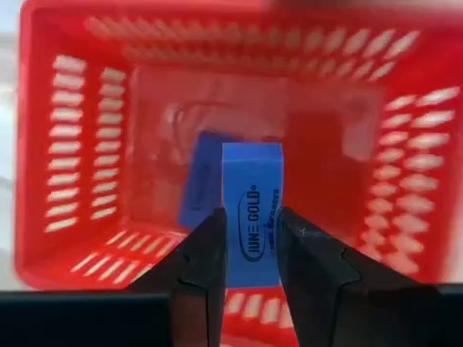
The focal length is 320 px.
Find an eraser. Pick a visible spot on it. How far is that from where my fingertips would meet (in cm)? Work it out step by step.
Where the fingertips would meet: at (257, 226), depth ≈ 10.9 cm
Eraser: at (251, 159), depth ≈ 10.3 cm
Ahead = object depth − fingertip depth = 10.3 − 10.9 = -0.6 cm
Right of the fingertips ≈ -0.3 cm
Down from the fingertips ≈ -2.3 cm
Total distance = √(ahead² + right² + down²) = √((-0.6)² + (-0.3)² + (-2.3)²) = 2.4 cm
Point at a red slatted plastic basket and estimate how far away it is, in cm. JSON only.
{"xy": [109, 51], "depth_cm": 14.6}
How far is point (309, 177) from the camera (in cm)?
15.2
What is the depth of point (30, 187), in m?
0.13
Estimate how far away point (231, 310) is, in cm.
11.9
